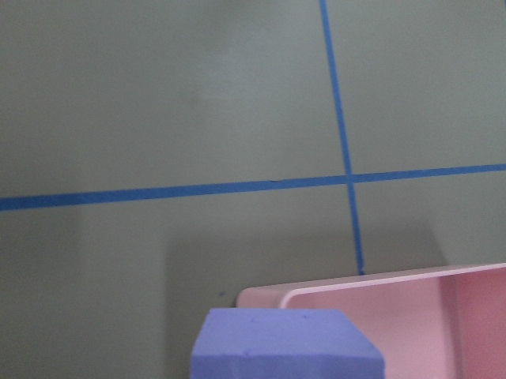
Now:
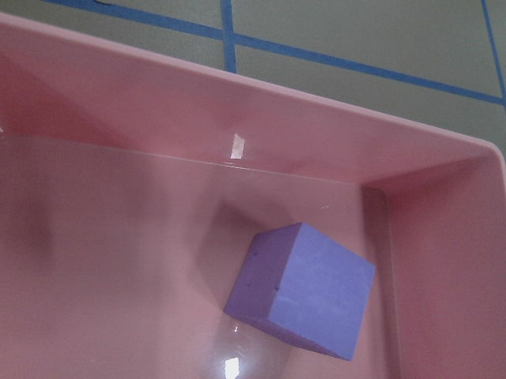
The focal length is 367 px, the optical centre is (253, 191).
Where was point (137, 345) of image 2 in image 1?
out of view
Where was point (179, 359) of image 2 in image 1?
out of view
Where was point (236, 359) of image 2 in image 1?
out of view
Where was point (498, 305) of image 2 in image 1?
out of view
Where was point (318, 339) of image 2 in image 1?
out of view
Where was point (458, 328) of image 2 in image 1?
out of view
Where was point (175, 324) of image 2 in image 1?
out of view
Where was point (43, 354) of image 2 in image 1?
out of view
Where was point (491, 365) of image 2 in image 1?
out of view
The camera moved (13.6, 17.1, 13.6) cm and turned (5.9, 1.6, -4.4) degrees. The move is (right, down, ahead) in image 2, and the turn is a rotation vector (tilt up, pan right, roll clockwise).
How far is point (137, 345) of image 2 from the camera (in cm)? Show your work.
Match in image 1: out of view, so can't triangulate
Estimated depth ≈ 22.1 cm
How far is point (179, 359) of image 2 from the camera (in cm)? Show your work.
Match in image 1: out of view, so can't triangulate
Estimated depth ≈ 23.0 cm
